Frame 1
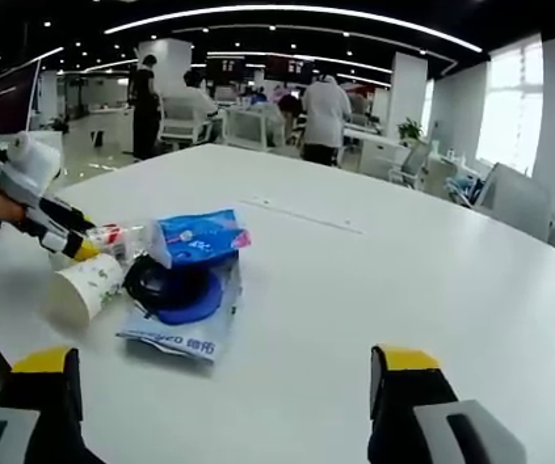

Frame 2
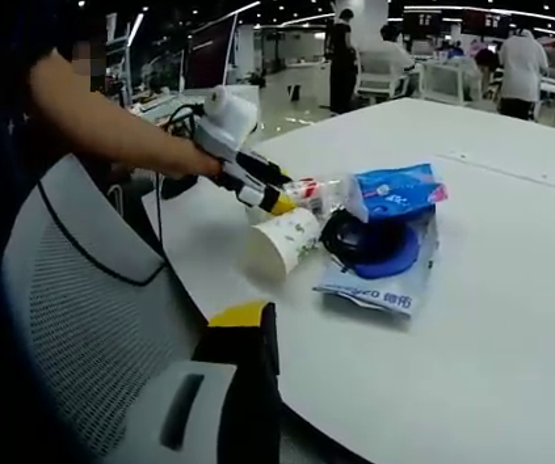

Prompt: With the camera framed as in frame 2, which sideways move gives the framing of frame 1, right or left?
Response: right

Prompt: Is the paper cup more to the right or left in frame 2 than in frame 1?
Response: right

